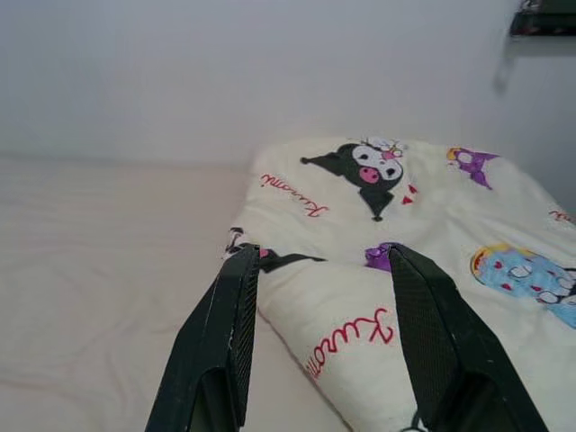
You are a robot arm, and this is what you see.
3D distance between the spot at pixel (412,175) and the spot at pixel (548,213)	0.271 meters
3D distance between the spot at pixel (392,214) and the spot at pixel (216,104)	0.488 meters
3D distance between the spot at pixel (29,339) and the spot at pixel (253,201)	0.410 meters
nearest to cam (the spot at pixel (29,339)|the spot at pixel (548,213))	The spot at pixel (29,339)
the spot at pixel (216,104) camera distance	0.871 meters
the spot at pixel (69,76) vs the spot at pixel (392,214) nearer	The spot at pixel (392,214)
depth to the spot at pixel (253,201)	0.702 meters
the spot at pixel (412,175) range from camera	0.777 meters
